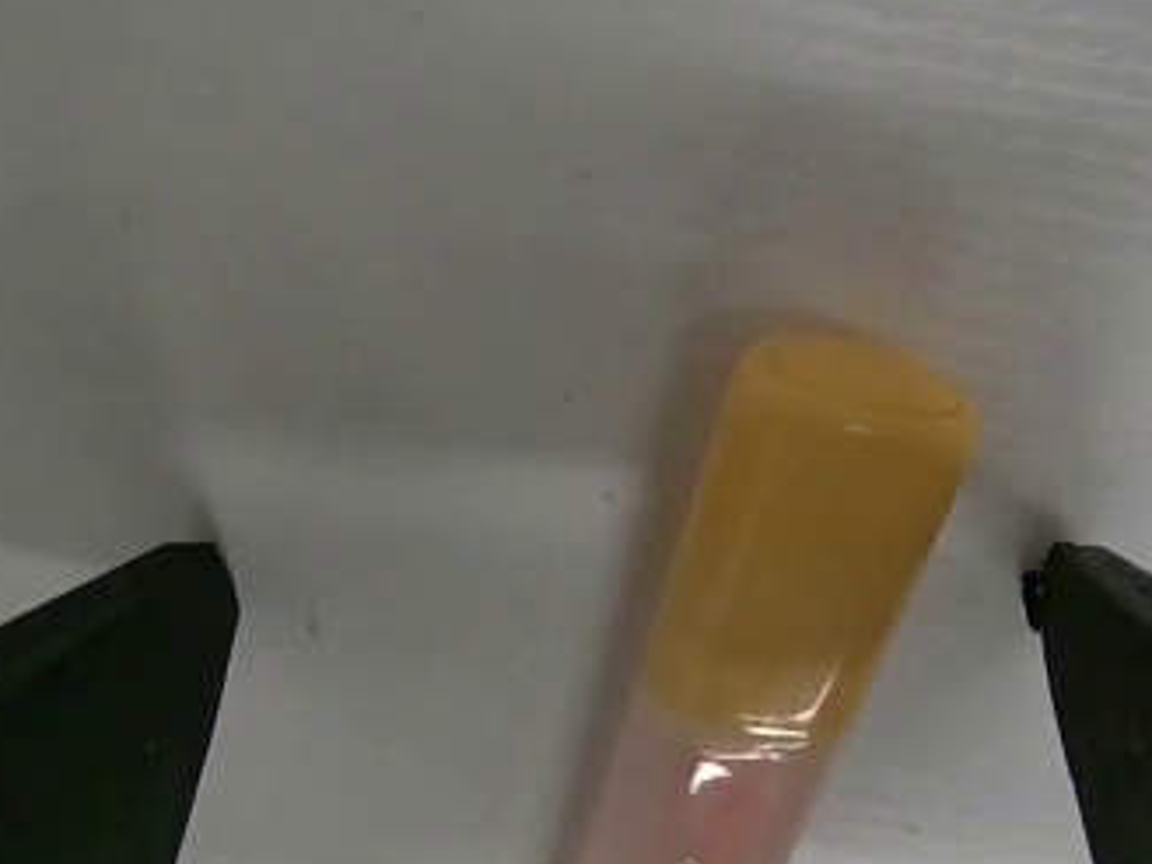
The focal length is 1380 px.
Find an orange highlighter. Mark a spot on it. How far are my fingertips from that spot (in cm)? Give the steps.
Where the fingertips would meet: at (632, 571), depth ≈ 14.9 cm
Orange highlighter: at (842, 445), depth ≈ 12.0 cm
Forward = object depth - fingertip depth = 12.0 - 14.9 = -2.9 cm
Right of the fingertips ≈ 2.0 cm
Down from the fingertips ≈ -1.4 cm
Total distance = √(forward² + right² + down²) = √((-2.9)² + 2.0² + (-1.4)²) = 3.8 cm
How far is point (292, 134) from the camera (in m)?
0.122
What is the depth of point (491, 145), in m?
0.123
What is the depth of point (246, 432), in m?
0.139
